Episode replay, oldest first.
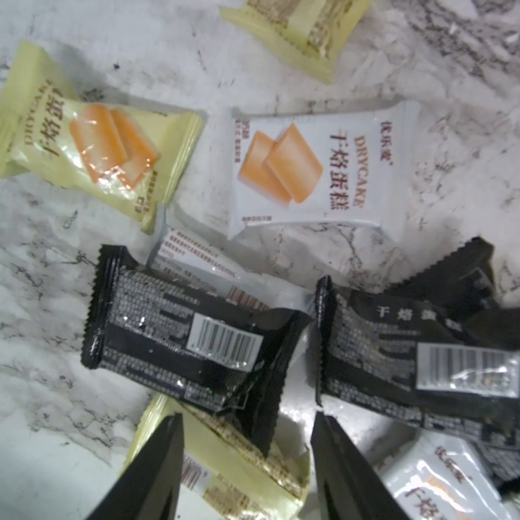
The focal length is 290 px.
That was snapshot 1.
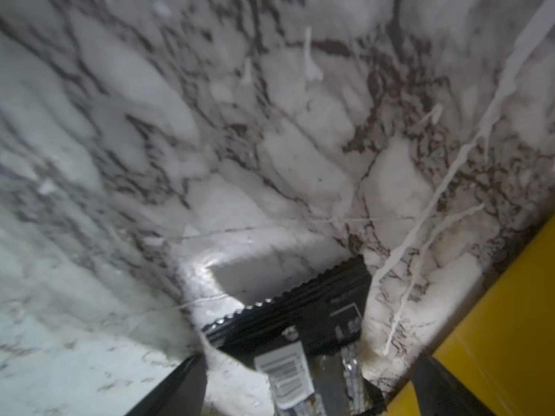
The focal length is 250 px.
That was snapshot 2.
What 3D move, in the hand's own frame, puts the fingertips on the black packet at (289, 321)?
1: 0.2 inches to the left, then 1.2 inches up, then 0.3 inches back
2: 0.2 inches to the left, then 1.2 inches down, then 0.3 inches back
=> 1
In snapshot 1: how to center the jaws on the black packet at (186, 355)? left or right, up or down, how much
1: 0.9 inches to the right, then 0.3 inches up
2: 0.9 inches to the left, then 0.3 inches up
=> 2
